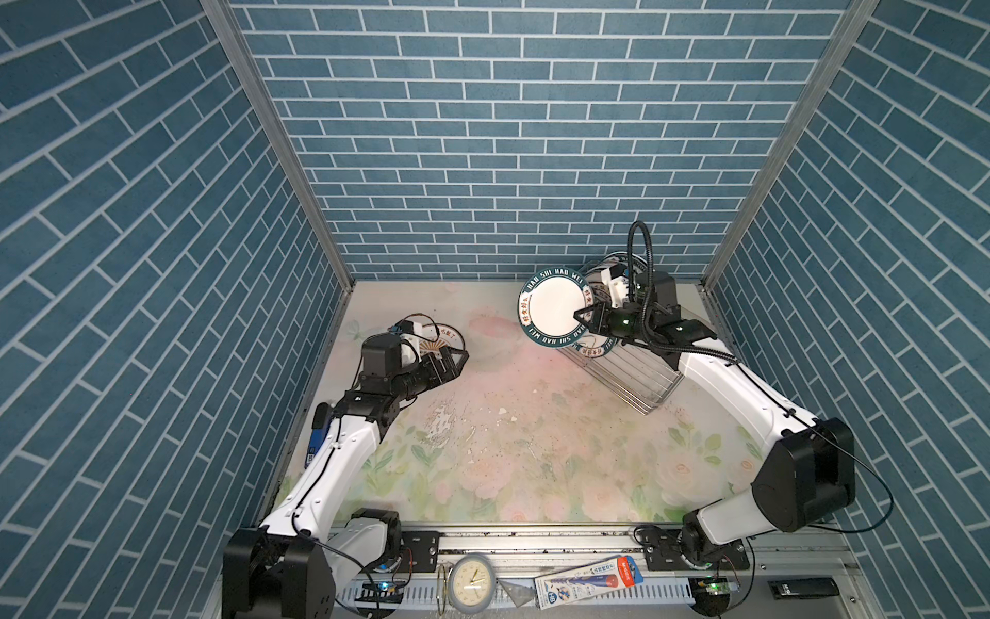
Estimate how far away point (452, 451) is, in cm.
88.5
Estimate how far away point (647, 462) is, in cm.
87.3
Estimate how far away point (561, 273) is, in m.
0.840
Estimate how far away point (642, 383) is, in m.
0.987
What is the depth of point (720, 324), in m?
1.194
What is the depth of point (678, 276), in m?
1.272
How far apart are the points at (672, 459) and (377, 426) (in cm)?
67.5
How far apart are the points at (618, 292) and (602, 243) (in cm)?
43.6
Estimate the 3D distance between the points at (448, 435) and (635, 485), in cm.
44.1
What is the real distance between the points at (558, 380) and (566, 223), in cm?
45.5
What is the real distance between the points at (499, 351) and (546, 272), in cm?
30.5
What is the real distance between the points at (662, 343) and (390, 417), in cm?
45.1
